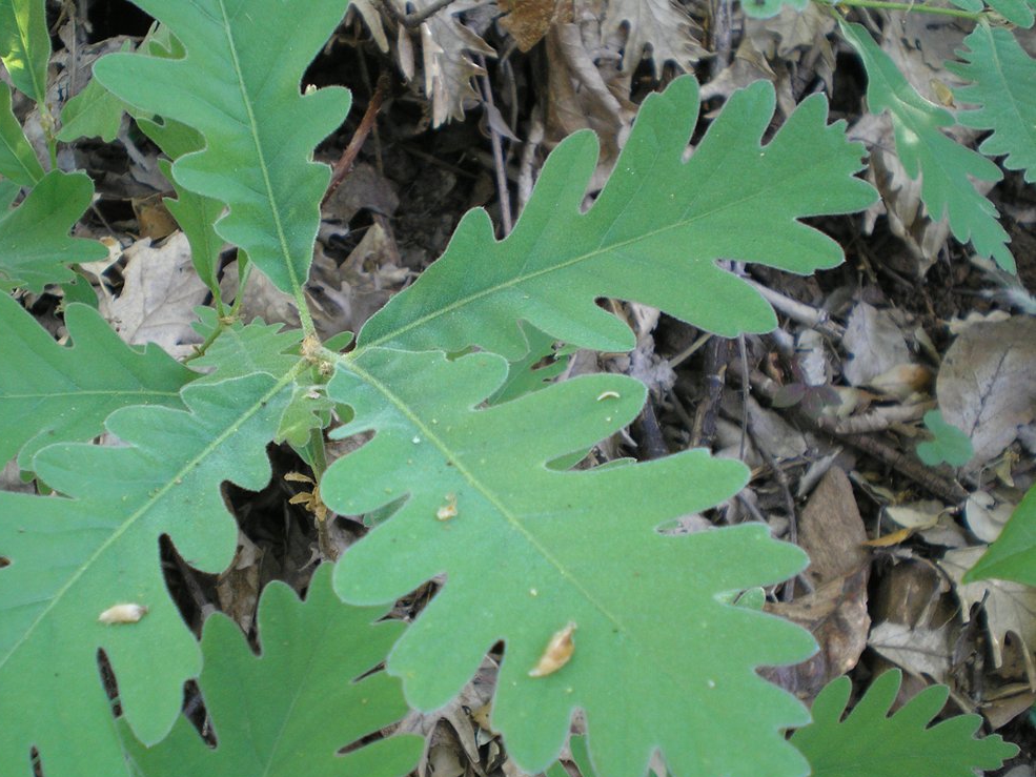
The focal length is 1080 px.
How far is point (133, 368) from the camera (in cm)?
25.2
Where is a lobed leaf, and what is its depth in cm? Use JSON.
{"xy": [640, 232], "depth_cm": 24.6}
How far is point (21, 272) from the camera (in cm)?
28.0
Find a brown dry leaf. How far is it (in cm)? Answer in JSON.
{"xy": [584, 99], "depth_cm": 37.5}
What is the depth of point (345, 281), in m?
0.359
